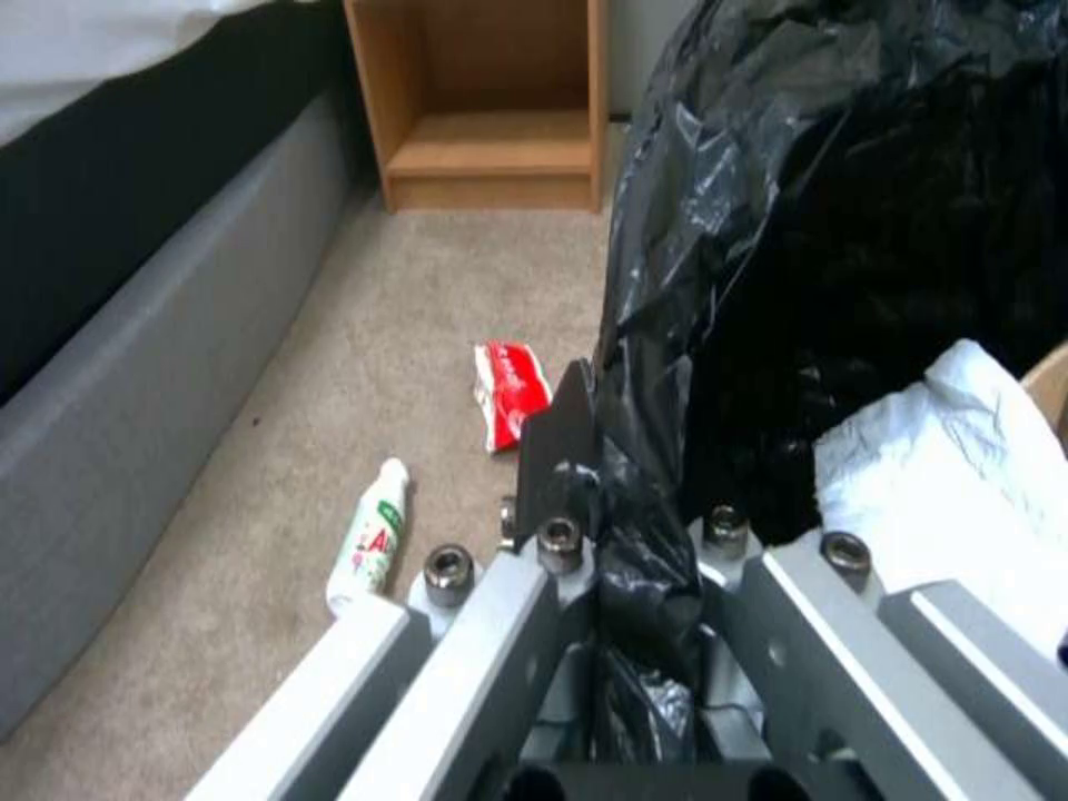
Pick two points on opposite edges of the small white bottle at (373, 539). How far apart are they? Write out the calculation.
Real size ~ 4.9 cm
Endpoints: (349, 530), (398, 549)
Size in the image = sqrt((398 - 349)**2 + (549 - 530)**2) = 53 px
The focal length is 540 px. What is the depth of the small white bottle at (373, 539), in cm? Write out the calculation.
Depth = focal length * real size / size in the image = 540 * 4.9 / 53 = 49.9 cm
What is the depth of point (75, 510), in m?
0.482
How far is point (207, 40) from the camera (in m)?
0.592
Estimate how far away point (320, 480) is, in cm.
62.6
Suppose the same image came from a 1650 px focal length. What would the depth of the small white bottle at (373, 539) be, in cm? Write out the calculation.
Depth = focal length * real size / size in the image = 1650 * 4.9 / 53 = 152.5 cm
